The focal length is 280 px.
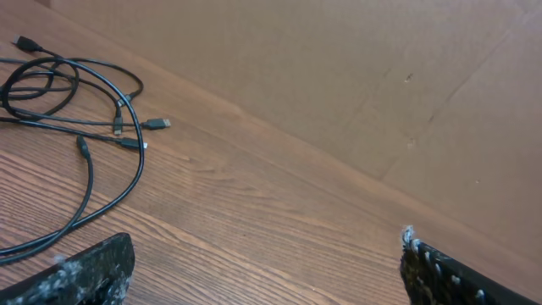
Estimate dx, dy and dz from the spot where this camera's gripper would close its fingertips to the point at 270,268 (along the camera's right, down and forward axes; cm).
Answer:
(-0.1, 9.3, 20.8)

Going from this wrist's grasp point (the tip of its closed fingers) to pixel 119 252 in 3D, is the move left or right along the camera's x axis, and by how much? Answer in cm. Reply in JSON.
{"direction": "left", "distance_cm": 4.7}

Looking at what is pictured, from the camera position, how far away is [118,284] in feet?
0.282

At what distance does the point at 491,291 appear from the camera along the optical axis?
61 millimetres

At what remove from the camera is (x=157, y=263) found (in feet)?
0.818

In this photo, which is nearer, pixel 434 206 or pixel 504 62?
pixel 504 62

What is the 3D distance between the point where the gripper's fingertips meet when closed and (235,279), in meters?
0.203

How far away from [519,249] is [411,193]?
0.344 metres

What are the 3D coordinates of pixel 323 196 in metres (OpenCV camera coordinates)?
(0.088, 0.075, 0.475)

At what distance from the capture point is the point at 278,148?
0.543 m

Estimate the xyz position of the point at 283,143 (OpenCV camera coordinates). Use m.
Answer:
(0.023, -0.020, 0.572)

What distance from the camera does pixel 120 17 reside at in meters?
0.562

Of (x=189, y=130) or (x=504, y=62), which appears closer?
(x=189, y=130)

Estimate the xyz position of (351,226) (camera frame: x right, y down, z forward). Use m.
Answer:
(0.129, 0.119, 0.444)

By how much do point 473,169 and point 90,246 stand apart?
735mm

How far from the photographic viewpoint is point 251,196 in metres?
0.385

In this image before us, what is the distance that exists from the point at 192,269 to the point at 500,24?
0.645 meters

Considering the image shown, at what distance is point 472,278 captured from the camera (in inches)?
2.61

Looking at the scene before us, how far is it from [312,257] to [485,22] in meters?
0.525

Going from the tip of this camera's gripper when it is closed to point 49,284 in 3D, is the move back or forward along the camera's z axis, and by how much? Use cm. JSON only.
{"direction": "back", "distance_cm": 3.5}

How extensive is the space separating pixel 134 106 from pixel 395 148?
1.762 ft

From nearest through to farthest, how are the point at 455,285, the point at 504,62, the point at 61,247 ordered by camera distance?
the point at 455,285, the point at 61,247, the point at 504,62

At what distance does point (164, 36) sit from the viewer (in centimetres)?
56.8

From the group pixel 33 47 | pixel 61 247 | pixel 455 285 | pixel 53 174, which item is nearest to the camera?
pixel 455 285

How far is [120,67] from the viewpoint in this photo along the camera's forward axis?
1.666ft

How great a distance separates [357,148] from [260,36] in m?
0.325

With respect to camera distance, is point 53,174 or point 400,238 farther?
point 400,238
